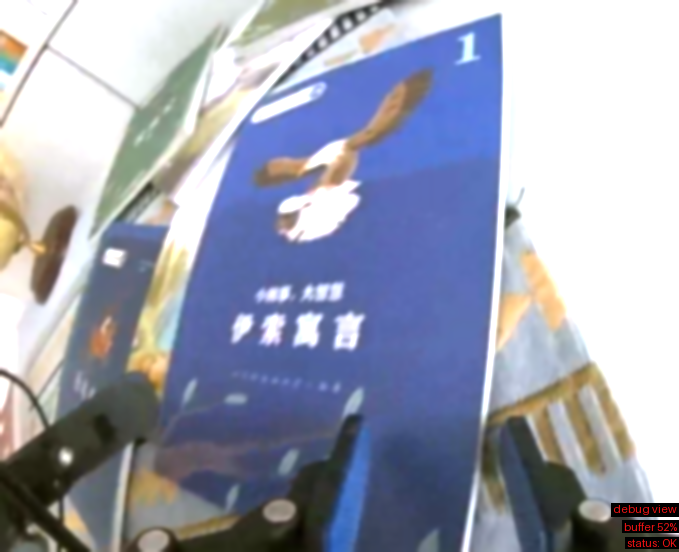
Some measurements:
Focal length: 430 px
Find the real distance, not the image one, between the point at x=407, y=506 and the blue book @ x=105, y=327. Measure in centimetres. Looks like 26.1 centimeters.
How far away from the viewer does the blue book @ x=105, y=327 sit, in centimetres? 28.7 centimeters.
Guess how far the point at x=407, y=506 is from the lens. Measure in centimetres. It's 11.8 centimeters away.
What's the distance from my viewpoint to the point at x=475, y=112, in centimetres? The point at x=475, y=112 sits about 15.1 centimeters away.
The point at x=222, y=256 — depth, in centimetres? That's 21.5 centimeters.
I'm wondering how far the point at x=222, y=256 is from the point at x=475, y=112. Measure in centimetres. approx 13.8 centimeters
